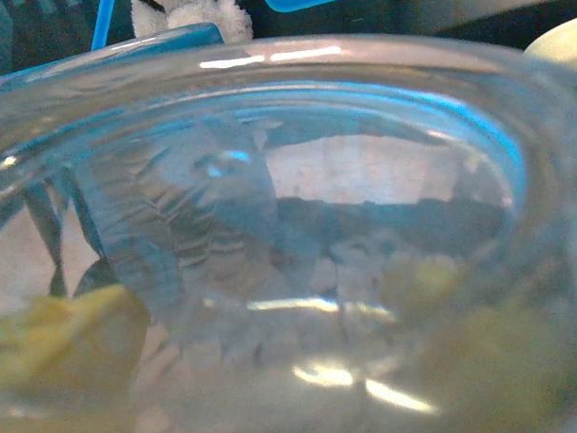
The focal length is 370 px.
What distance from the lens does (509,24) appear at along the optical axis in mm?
368

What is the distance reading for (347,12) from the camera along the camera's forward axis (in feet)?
1.313

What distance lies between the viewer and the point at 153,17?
1.142 feet

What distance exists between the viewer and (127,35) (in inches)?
18.90

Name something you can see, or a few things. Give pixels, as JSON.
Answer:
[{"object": "clear glass vessel", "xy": [290, 228]}]

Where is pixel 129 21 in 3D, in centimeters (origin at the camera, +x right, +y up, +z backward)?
(-20.1, 24.7, -46.9)

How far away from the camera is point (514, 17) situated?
1.192 feet

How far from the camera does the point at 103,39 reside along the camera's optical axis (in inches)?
19.33

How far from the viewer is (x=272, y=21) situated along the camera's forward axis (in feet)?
1.393

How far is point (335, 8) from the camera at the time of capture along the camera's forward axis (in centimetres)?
40.1
